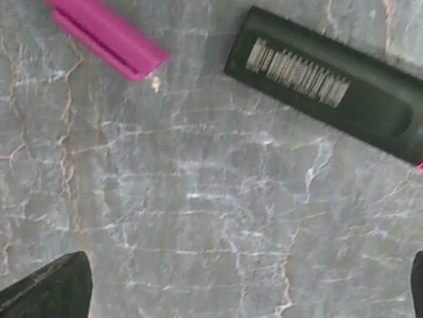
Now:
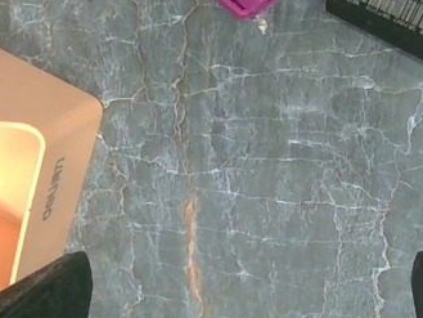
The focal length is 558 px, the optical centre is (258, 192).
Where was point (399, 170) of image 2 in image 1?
[298, 218]
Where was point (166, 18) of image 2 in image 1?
[46, 74]
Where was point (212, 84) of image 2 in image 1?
[103, 141]
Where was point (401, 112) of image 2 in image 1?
[300, 165]
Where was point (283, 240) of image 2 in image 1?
[186, 287]
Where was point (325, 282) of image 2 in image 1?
out of view
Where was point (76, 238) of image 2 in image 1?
out of view
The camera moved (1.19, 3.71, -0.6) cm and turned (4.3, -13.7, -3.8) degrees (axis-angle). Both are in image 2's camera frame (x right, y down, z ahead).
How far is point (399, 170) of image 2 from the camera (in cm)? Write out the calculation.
Same point in image 1: (298, 218)
Lens distortion: small
Without the rotation = (298, 218) rotated by (-4.3, 13.7, 3.8) degrees = (434, 270)
Disparity in y = 270 - 170 = 100 px
Pixels from centre = 270 - 192 = 78 px
Depth = (focal length * move down - pixels from centre * move ahead) / disparity = (558 * 3.71 - 78 * (-0.6)) / 100 = (2070.18 - (-46.8)) / 100 = 2116.98 / 100 = 21.2 cm
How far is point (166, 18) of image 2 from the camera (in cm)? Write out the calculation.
Same point in image 1: (46, 74)
Lens distortion: small
Without the rotation = (46, 74) rotated by (-4.3, 13.7, 3.8) degrees = (196, 114)
Disparity in y = 114 - 18 = 96 px
Pixels from centre = 114 - 192 = -78 px
Depth = (focal length * move down - pixels from centre * move ahead) / disparity = (558 * 3.71 - (-78) * (-0.6)) / 96 = (2070.18 - 46.8) / 96 = 2023.38 / 96 = 21.1 cm
